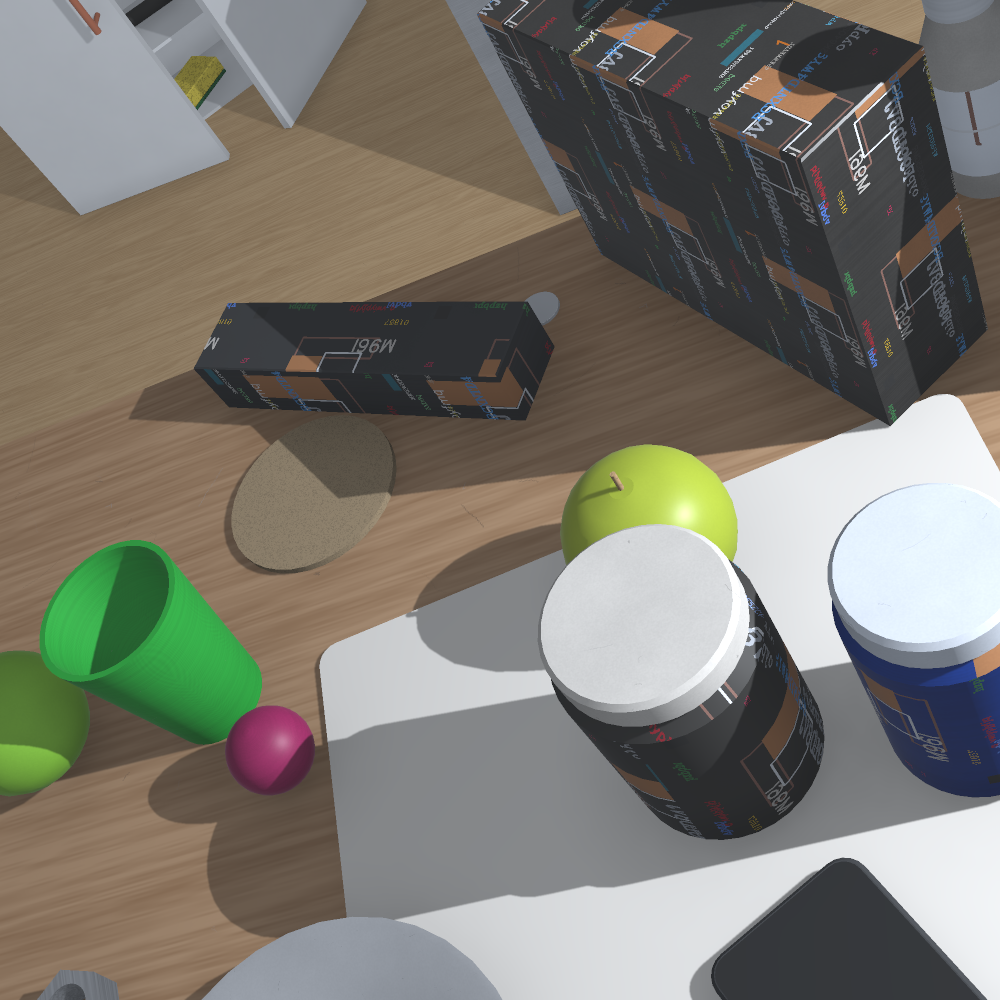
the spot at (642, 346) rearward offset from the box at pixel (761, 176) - 0.18 m.
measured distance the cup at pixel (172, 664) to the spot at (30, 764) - 0.10 m.
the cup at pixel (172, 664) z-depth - 0.62 m.
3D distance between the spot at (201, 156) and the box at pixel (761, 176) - 1.87 m.
